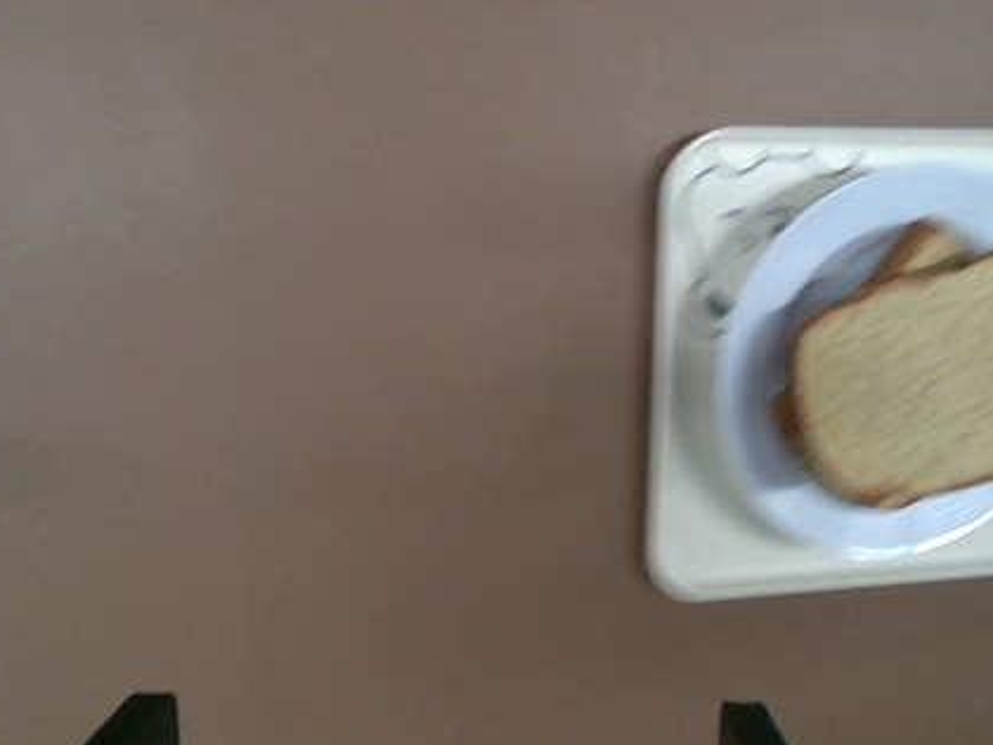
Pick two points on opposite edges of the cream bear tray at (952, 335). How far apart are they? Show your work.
Real size ≈ 27.1 cm
Endpoints: (950, 578), (954, 134)
Size in the image = sqrt((954 - 950)^2 + (578 - 134)^2) = 444 px
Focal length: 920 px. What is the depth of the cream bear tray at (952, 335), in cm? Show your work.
Depth = focal length * real size / size in the image = 920 * 27.1 / 444 = 56.2 cm
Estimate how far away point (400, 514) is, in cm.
51.0
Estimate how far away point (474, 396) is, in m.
0.501
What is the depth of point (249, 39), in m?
0.441
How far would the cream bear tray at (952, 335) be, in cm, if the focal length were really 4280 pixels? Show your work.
Depth = focal length * real size / size in the image = 4280 * 27.1 / 444 = 261.2 cm
